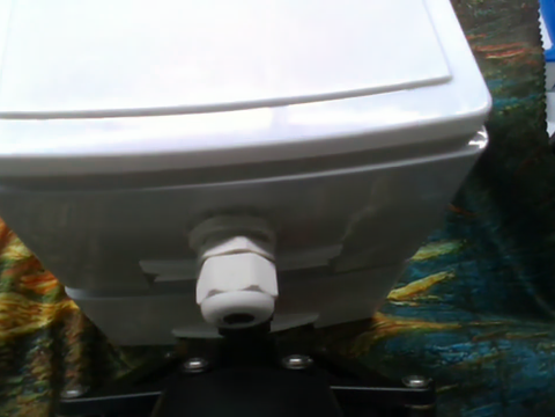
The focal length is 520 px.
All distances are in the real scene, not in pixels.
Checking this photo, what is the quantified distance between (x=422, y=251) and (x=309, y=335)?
9.9 centimetres

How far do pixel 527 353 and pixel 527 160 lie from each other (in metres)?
0.116

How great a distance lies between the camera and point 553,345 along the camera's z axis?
31.5 cm

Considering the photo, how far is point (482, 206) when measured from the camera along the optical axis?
0.374 metres

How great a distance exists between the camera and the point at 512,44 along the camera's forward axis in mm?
379

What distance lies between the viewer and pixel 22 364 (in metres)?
0.296

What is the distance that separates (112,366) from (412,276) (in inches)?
7.72

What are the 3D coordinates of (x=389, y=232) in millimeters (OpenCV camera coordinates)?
(46, 10, 219)

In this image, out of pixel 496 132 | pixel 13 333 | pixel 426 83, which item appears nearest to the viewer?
pixel 426 83

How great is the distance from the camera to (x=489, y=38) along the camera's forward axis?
1.261 ft

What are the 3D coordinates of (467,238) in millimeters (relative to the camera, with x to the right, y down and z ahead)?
(130, 20, 364)

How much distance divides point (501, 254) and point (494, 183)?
0.157 feet

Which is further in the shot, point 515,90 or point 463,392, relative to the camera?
point 515,90

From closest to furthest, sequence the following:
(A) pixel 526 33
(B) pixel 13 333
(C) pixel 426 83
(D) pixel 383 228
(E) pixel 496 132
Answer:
(C) pixel 426 83, (D) pixel 383 228, (B) pixel 13 333, (E) pixel 496 132, (A) pixel 526 33

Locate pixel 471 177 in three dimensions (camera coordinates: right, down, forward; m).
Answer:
(0.139, -0.022, 0.381)

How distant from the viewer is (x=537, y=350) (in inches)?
12.23

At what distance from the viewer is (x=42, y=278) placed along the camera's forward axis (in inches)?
12.61

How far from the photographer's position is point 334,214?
0.198m

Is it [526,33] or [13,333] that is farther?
[526,33]

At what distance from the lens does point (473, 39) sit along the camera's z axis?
38.6 centimetres

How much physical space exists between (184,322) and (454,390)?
16.0 cm

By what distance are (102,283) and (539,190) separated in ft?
0.858

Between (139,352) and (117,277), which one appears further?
(139,352)
